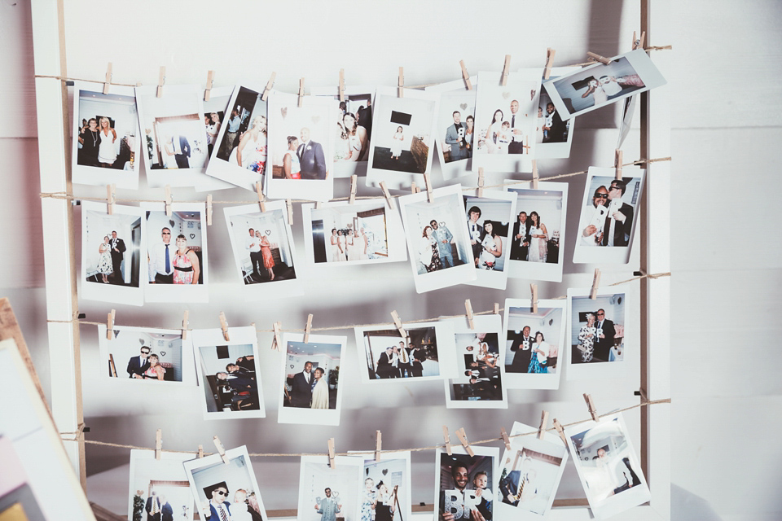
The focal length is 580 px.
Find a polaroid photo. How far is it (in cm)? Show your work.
Location: (604, 83)
Edges: (551, 99), (656, 67)
Size in the image = √((656 - 551)² + (99 - 67)²) = 110 px
Physical size ≈ 8.5 cm
Depth = focal length · physical size / size in the image = 580 · 8.5 / 110 = 44.8 cm
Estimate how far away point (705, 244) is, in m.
0.512
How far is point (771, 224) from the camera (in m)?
0.513
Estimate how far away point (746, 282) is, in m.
0.516
